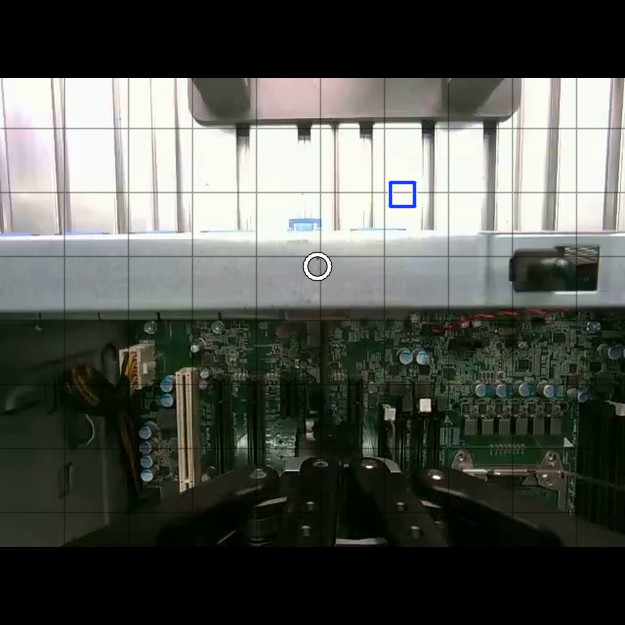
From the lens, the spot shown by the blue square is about 24.8 cm away.
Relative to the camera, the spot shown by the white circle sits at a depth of 8.4 cm.
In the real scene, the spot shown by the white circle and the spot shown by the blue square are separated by 18.7 cm, point to point.
